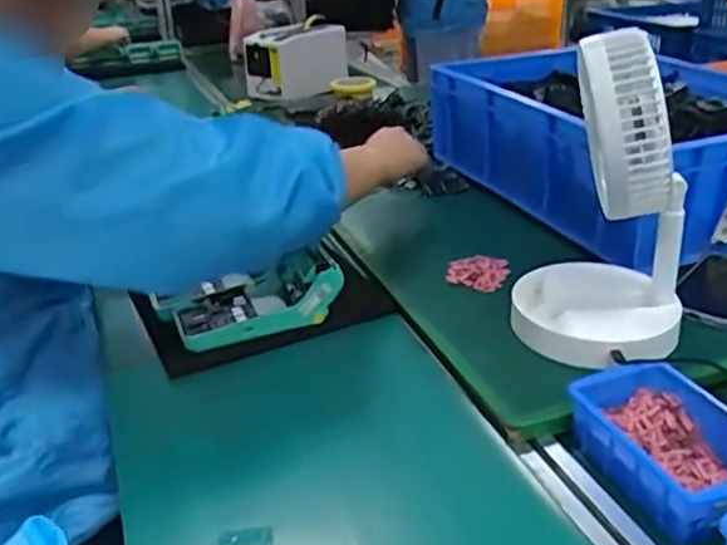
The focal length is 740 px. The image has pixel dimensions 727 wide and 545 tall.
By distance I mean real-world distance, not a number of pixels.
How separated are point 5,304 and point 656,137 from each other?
0.56 metres

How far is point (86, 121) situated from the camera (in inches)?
22.95

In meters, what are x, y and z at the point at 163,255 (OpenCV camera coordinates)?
(-0.174, -0.015, 0.649)

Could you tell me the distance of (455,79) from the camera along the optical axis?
1029mm

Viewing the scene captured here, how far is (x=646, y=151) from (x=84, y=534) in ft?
2.04

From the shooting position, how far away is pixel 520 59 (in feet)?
3.60

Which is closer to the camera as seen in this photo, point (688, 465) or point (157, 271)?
point (688, 465)

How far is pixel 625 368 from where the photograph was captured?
1.985 feet

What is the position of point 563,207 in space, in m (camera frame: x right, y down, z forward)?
(0.239, -0.078, 0.884)

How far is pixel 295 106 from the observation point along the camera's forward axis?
4.751ft

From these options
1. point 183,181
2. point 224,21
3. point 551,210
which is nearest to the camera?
point 183,181

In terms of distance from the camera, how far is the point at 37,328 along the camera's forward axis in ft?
2.31

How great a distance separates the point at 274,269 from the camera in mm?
774

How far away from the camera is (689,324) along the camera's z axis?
2.306 ft

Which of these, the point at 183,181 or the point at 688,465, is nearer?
the point at 688,465

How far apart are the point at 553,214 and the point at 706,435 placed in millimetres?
380

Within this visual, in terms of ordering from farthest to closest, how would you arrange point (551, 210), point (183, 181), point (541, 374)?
point (551, 210) > point (541, 374) > point (183, 181)

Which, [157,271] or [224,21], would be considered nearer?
[157,271]

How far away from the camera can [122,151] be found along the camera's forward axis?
0.60 meters

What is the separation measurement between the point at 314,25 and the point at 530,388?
1.06 m

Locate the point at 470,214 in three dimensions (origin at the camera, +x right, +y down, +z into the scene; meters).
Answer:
(0.153, -0.084, 1.060)

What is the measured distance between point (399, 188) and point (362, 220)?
7.0 cm

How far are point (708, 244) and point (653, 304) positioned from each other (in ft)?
0.53
